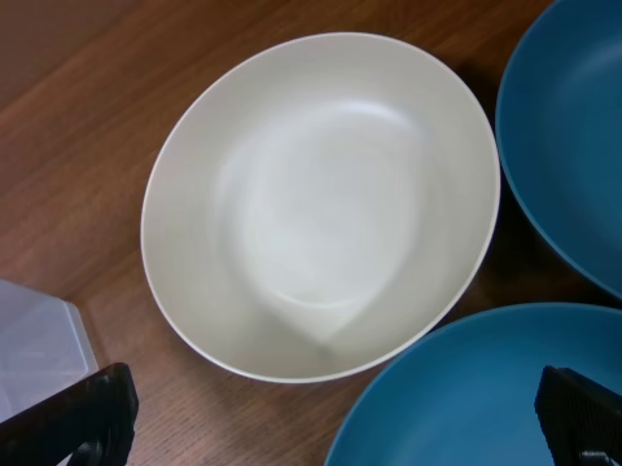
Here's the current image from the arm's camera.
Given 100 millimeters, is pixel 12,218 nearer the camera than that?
No
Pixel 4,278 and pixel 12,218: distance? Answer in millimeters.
About 53 millimeters
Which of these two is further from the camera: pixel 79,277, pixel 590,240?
Pixel 79,277
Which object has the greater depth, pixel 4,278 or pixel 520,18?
Pixel 4,278
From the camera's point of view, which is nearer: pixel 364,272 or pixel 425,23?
Pixel 364,272
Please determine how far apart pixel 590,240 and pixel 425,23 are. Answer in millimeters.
About 190 millimeters
